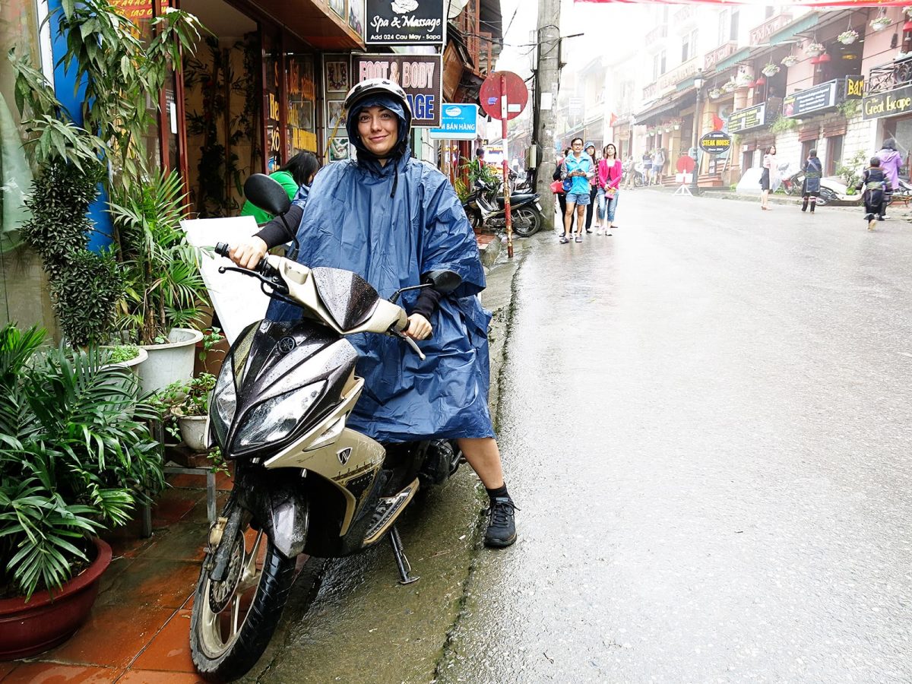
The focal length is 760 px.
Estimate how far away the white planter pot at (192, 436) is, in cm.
360.5
